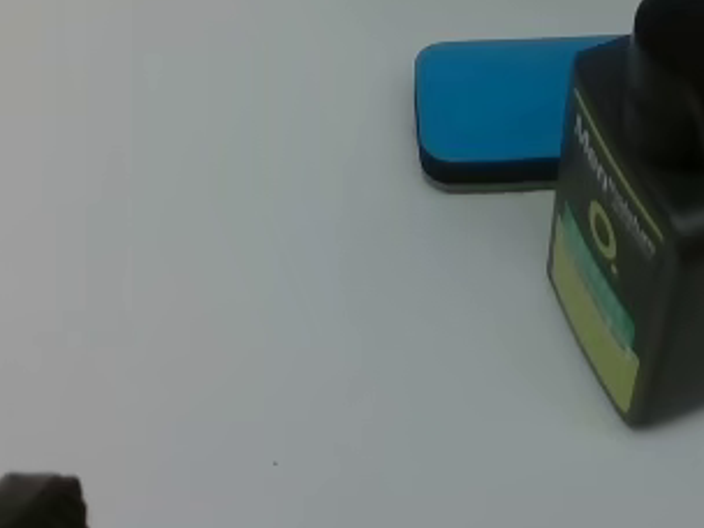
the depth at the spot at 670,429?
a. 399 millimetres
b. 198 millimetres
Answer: a
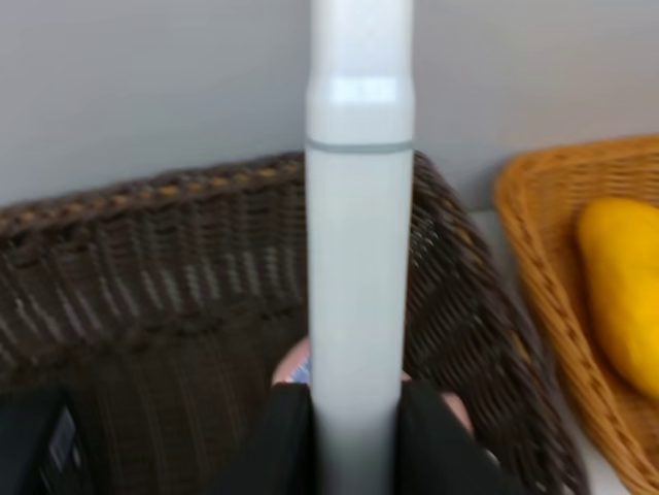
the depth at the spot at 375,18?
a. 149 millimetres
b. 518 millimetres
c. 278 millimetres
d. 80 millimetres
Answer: d
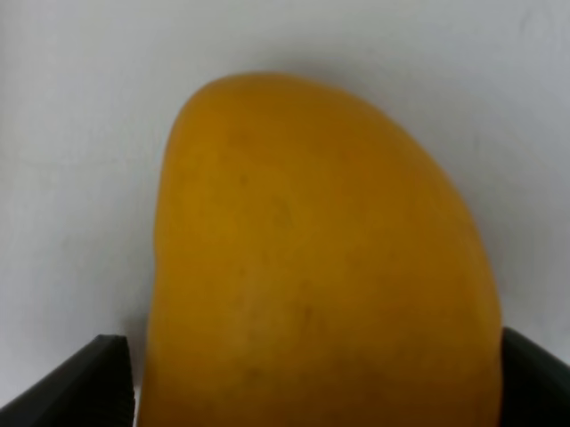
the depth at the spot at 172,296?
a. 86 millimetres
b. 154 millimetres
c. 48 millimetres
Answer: a
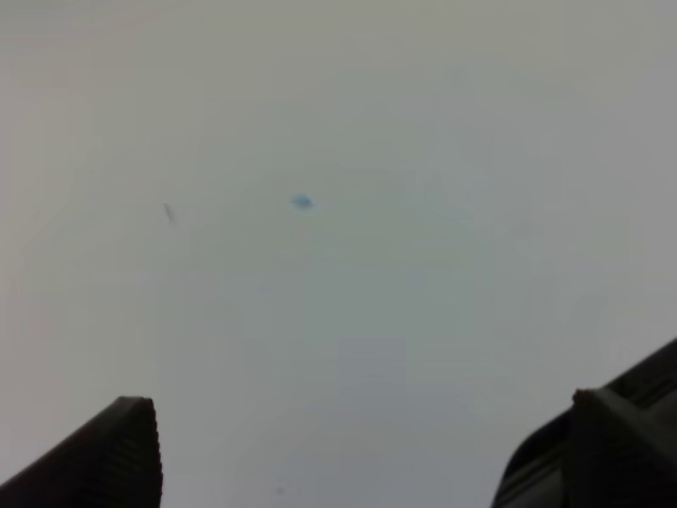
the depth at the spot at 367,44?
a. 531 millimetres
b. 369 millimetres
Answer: b
